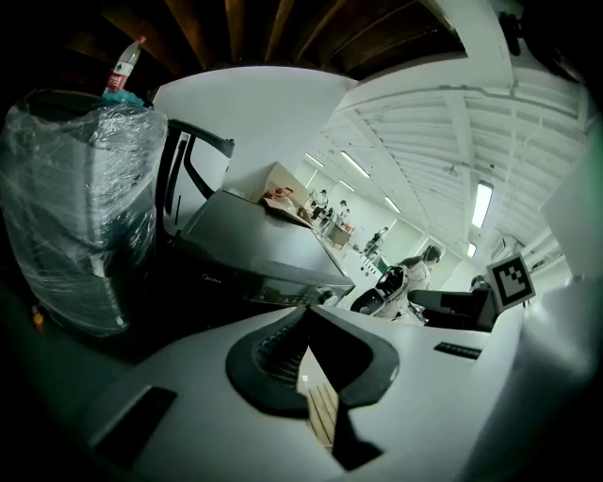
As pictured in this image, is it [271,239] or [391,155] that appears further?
[391,155]

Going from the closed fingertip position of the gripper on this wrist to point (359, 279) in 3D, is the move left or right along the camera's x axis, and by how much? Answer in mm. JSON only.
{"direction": "right", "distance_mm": 1258}

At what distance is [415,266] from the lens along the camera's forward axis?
129.5cm

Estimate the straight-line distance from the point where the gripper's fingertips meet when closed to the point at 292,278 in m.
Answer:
0.277

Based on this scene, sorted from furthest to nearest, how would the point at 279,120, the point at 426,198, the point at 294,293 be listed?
the point at 426,198 → the point at 279,120 → the point at 294,293

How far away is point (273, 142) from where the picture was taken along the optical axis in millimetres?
1299

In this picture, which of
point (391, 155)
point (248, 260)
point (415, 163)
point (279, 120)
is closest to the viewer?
point (248, 260)

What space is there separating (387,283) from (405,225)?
15.452 feet

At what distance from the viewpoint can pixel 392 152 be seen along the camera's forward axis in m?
2.239

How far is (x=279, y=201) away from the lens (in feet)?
3.461

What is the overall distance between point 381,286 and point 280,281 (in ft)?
4.801

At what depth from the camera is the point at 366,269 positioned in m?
3.027

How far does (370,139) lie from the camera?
2.112m

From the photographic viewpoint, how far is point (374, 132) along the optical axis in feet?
6.613

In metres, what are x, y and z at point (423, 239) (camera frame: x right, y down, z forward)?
(4.561, 0.034, 4.456)

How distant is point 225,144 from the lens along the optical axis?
0.848 metres

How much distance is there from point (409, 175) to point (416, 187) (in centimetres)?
45.3

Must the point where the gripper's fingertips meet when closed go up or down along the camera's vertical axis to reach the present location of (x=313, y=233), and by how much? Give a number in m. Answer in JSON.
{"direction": "up", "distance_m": 0.082}

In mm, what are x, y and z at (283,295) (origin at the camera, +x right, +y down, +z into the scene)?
(-56, 161, 388)

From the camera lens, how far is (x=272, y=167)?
144.6 cm

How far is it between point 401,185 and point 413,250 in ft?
9.074

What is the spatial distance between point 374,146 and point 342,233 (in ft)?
9.792

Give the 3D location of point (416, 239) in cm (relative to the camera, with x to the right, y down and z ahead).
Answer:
(432.2, 3.4, 457.0)

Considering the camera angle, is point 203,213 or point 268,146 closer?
point 203,213

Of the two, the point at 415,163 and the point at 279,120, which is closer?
the point at 279,120

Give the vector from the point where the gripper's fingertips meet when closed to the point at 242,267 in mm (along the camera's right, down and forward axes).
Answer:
(-147, 14, 202)

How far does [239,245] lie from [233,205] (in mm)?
283
